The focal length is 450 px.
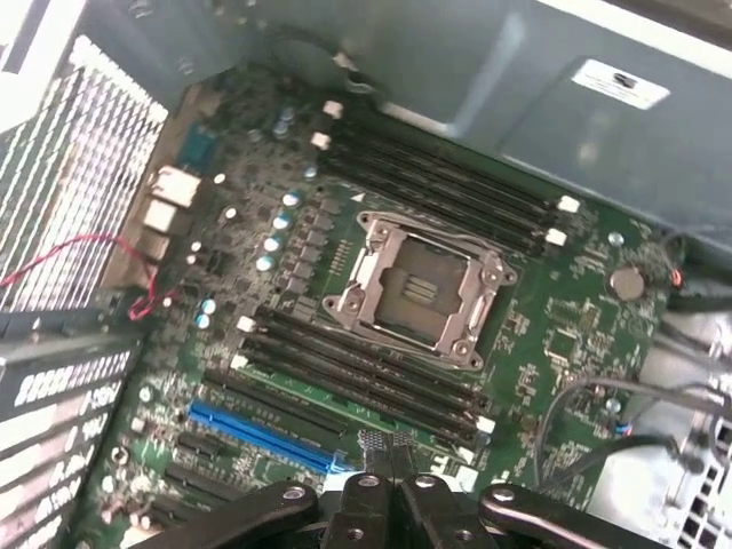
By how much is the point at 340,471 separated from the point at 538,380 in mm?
131

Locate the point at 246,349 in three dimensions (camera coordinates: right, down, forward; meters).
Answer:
(-0.071, 0.042, 0.271)

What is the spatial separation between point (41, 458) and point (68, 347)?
0.196 feet

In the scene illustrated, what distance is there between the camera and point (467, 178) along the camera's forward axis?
276mm

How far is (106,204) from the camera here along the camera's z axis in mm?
222

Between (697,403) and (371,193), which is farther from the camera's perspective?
(371,193)

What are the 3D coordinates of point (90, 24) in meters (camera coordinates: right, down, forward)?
(-0.102, -0.095, 0.165)

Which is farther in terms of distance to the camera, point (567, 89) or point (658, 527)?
point (658, 527)

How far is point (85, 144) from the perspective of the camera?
191mm

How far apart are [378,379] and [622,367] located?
0.151 metres

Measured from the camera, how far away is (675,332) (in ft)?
0.948

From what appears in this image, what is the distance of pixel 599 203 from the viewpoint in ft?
0.913

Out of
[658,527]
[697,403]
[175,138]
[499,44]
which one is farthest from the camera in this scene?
[658,527]

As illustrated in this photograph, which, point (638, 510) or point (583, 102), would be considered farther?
point (638, 510)

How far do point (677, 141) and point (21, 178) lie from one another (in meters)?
0.263

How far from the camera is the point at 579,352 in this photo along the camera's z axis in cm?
27.5

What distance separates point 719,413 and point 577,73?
171 mm

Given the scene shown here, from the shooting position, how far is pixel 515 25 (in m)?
0.164

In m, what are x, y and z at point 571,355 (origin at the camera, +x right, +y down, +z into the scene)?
(0.127, 0.046, 0.275)

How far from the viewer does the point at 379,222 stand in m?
0.272

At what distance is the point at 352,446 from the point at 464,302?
0.111 metres

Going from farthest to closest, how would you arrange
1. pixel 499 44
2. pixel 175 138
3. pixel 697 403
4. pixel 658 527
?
pixel 658 527, pixel 175 138, pixel 697 403, pixel 499 44

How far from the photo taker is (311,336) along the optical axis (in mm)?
272
